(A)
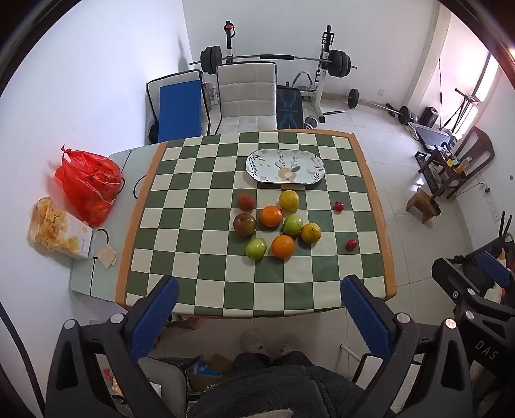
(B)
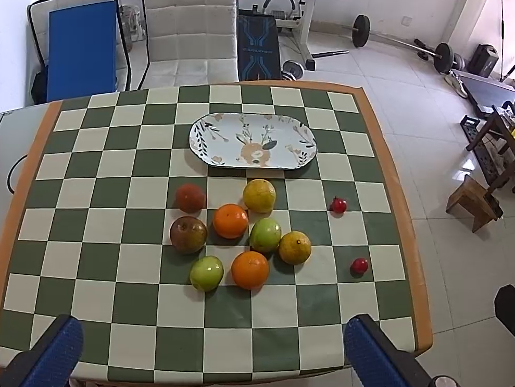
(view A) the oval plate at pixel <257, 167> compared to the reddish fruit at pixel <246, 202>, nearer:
reddish fruit
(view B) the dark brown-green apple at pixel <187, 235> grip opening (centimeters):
6.5
